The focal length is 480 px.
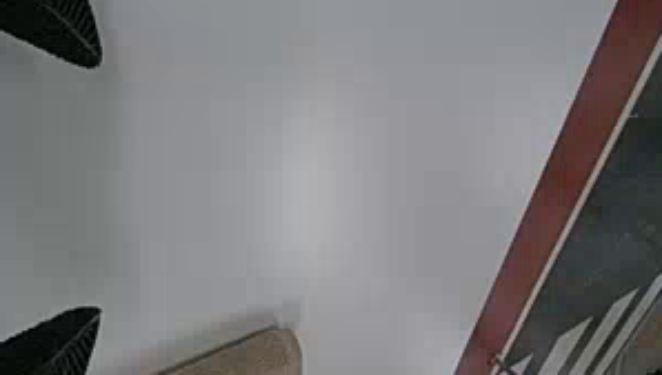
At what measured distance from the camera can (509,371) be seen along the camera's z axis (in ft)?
11.555

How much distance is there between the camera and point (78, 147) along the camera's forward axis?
0.209m

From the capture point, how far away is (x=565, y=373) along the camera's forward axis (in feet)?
16.777

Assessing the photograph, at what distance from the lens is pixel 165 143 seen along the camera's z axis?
234 millimetres

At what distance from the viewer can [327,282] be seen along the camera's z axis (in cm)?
37.7

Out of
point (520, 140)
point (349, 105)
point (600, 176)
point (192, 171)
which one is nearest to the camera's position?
point (192, 171)

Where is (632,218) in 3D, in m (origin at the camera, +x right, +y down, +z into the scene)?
(2.249, 0.234, 3.791)

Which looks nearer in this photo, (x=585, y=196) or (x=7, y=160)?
(x=7, y=160)

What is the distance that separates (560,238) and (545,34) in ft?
9.934

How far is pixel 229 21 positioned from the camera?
8.82 inches

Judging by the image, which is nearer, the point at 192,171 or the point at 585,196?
the point at 192,171

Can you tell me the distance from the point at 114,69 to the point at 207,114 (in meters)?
0.052

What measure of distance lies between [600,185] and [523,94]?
302.7 cm

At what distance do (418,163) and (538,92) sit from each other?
13.3cm

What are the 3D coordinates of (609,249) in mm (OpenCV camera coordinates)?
(2125, 477, 3857)

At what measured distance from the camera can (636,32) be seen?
233.2 centimetres

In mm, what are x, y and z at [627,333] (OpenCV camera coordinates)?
(3524, 1755, 6022)

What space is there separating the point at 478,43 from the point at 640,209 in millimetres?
4131

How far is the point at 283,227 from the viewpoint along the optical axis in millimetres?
317

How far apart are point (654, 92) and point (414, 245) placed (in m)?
2.997

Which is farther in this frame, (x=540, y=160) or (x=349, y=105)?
(x=540, y=160)

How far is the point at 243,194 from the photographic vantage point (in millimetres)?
281

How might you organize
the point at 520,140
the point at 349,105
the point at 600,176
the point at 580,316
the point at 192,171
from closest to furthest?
the point at 192,171 → the point at 349,105 → the point at 520,140 → the point at 600,176 → the point at 580,316
